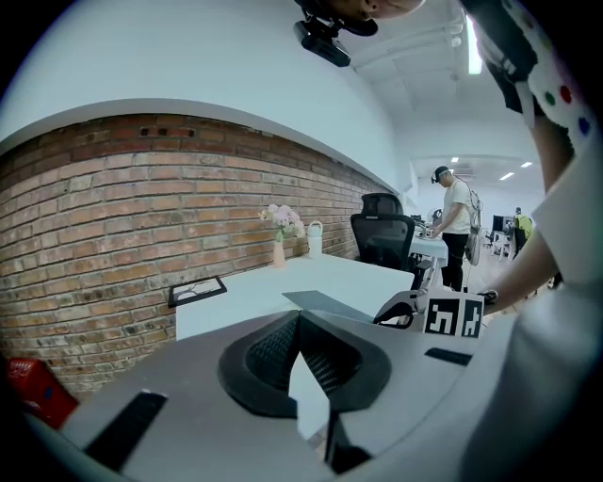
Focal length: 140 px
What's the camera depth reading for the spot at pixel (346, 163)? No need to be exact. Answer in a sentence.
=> In this image, the depth of the spot at pixel (346, 163) is roughly 104 centimeters.
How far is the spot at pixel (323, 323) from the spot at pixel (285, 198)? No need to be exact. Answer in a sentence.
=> Going straight from the spot at pixel (323, 323) to the spot at pixel (285, 198) covers 75 centimeters.
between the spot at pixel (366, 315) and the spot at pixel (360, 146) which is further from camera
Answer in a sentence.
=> As for the spot at pixel (366, 315) and the spot at pixel (360, 146), the farther away is the spot at pixel (360, 146).
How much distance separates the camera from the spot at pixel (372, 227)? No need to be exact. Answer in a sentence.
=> The depth of the spot at pixel (372, 227) is 94 centimeters.
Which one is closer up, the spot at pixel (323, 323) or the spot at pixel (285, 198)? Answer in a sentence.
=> Of the spot at pixel (323, 323) and the spot at pixel (285, 198), the shallower in depth is the spot at pixel (323, 323).
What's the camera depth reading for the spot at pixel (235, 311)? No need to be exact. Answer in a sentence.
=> The camera's distance to the spot at pixel (235, 311) comes out to 36 centimeters.
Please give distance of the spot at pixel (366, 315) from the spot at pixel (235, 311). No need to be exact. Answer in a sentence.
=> The vector from the spot at pixel (366, 315) to the spot at pixel (235, 311) has a length of 36 centimeters.
